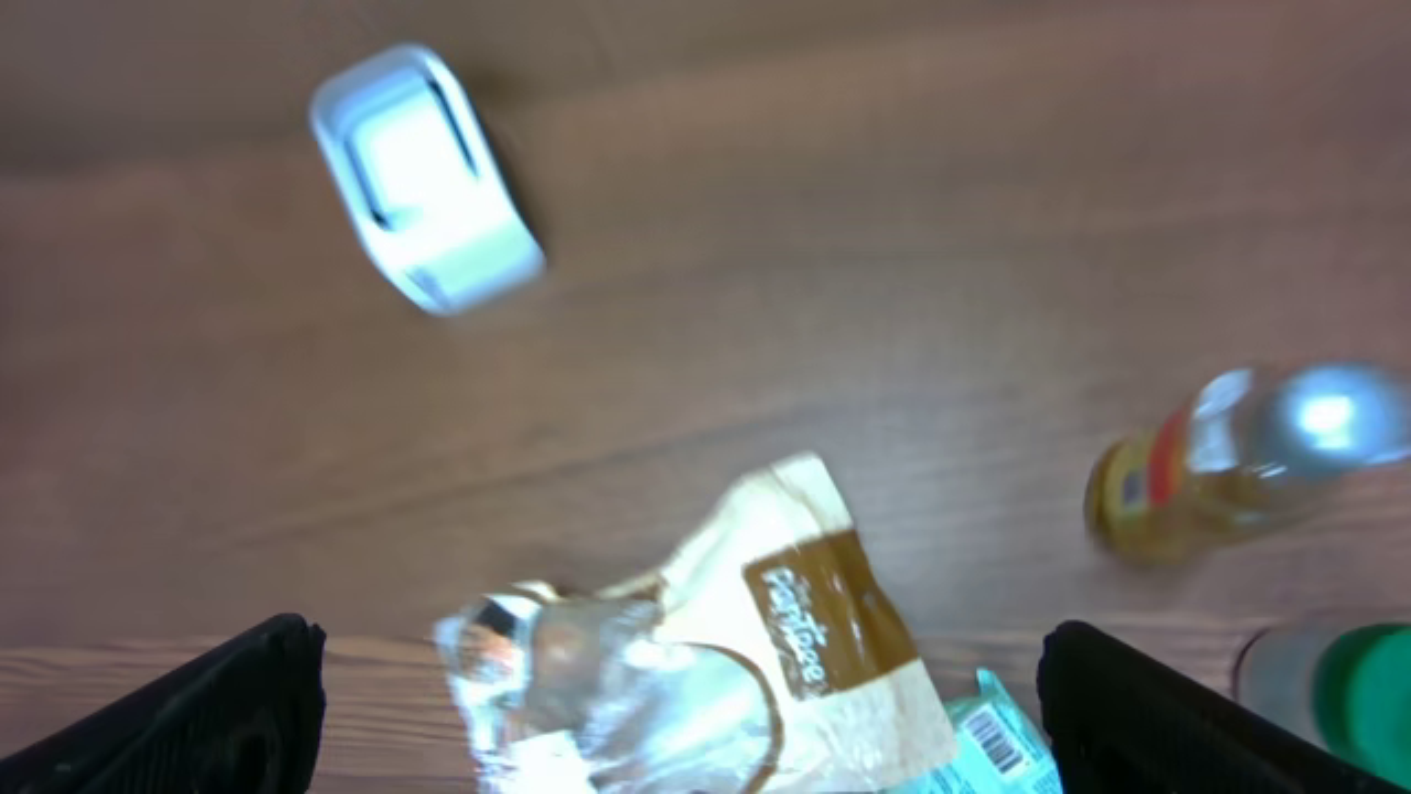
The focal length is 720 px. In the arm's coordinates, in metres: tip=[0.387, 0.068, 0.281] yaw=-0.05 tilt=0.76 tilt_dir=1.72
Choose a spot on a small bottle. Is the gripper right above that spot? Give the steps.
Small bottle: at (1235, 451)
Where the gripper would land: (803, 631)
Offset right in the image ≈ 0.148 m
Offset up in the image ≈ 0.057 m
Image right, in the arm's axes = (cos(yaw), sin(yaw)) = (cos(-0.05), sin(-0.05)) = (0.999, -0.050)
Image up, in the arm's axes = (-sin(yaw), cos(yaw)) = (0.050, 0.999)
Move = offset right · image right + offset up · image up = 0.148 · (0.999, -0.050) + 0.057 · (0.050, 0.999) = (0.151, 0.050) m
Goal = tip + move = (0.387, 0.068) + (0.151, 0.050) = (0.538, 0.118) m
Length of the move = √(0.151² + 0.050²) = 0.159 m
Lined up (within 0.02 m)? 0.159 ≥ 0.02, so no
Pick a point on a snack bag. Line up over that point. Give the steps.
Snack bag: at (702, 653)
Where the gripper would land: (803, 631)
Offset right in the image ≈ -0.048 m
Offset up in the image ≈ -0.009 m
Image right, in the arm's axes = (cos(yaw), sin(yaw)) = (cos(-0.05), sin(-0.05)) = (0.999, -0.050)
Image up, in the arm's axes = (-sin(yaw), cos(yaw)) = (0.050, 0.999)
Move = offset right · image right + offset up · image up = -0.048 · (0.999, -0.050) + (-0.009) · (0.050, 0.999) = (-0.048, -0.007) m
Goal = tip + move = (0.387, 0.068) + (-0.048, -0.007) = (0.339, 0.061) m
Length of the move = √((-0.048)² + (-0.007)²) = 0.049 m
Lined up already (within 0.02 m)? 0.049 ≥ 0.02, so no
